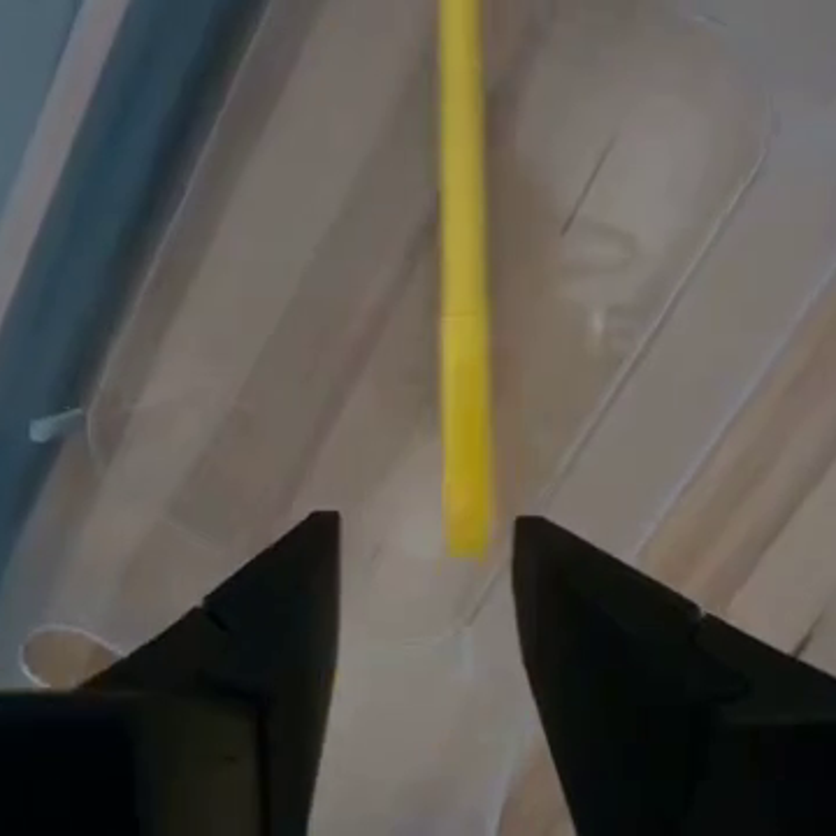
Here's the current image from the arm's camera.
From the end effector fingertips to the yellow pencil at (460, 305) it is 9 cm.
